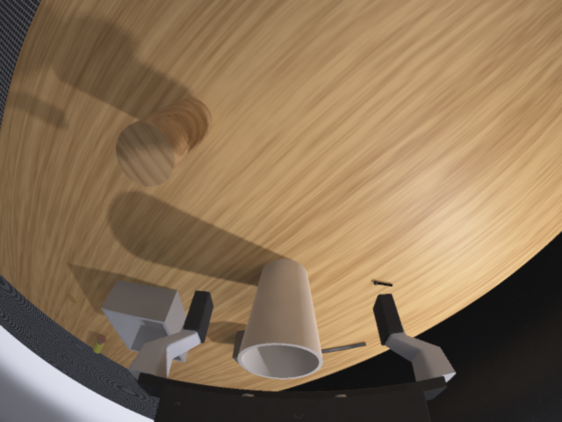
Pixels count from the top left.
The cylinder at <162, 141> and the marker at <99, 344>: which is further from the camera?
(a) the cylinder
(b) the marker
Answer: (b)
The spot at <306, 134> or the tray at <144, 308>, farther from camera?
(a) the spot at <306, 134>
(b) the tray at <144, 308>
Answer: (b)
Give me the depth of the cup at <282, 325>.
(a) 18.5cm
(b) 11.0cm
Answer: (a)
